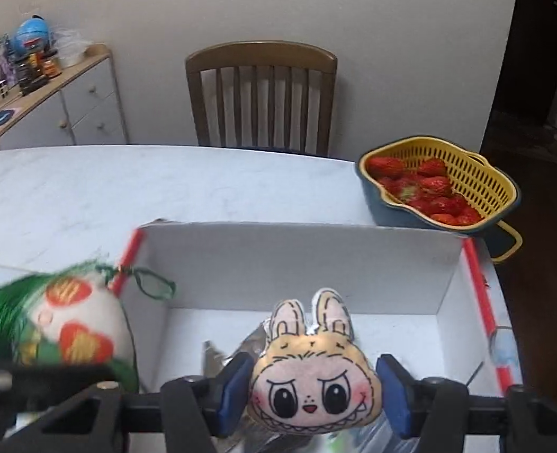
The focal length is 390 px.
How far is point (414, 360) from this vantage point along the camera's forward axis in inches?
13.13

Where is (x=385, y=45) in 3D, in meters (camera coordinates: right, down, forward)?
(0.311, -0.563, 1.093)

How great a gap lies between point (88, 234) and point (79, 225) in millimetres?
33

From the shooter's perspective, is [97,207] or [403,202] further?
[97,207]

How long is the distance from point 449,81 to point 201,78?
774mm

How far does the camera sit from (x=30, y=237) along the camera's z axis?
50.0cm

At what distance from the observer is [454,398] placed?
0.264ft

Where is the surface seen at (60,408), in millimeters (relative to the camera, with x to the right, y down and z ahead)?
(-51, 39, 73)

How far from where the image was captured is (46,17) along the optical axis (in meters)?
1.127

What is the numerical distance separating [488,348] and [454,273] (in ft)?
0.333

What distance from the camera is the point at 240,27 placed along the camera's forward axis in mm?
1125

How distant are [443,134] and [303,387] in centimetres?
130.3

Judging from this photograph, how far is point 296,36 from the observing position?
3.685ft

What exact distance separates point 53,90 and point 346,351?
115.8 cm

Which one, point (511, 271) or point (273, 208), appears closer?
point (273, 208)

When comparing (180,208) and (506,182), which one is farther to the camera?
(180,208)

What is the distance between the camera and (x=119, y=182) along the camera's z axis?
1.923 feet

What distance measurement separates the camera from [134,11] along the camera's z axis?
1.114 m

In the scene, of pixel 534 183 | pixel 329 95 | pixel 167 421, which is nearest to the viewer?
pixel 167 421

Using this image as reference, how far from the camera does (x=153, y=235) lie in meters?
0.330

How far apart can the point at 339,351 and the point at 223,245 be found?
0.219 m

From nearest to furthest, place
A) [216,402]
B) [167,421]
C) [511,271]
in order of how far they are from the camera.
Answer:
[167,421] < [216,402] < [511,271]

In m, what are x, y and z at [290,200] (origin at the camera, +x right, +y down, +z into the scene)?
(0.016, -0.035, 0.531)
